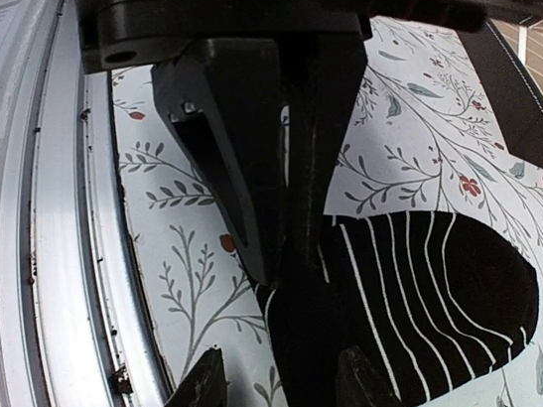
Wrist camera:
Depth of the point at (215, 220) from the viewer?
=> 0.140 meters
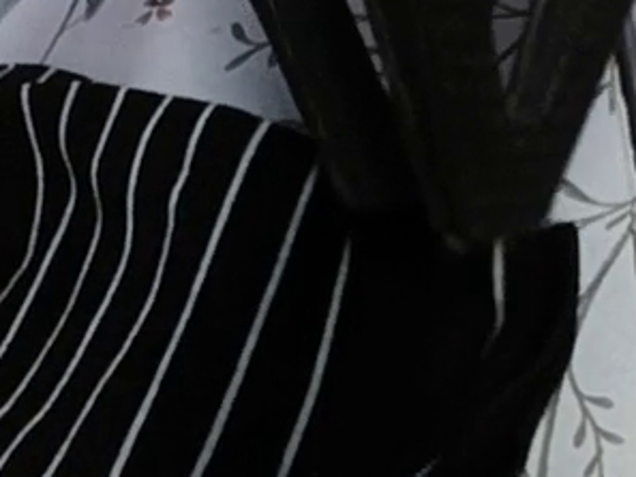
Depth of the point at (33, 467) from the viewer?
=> 0.126 meters
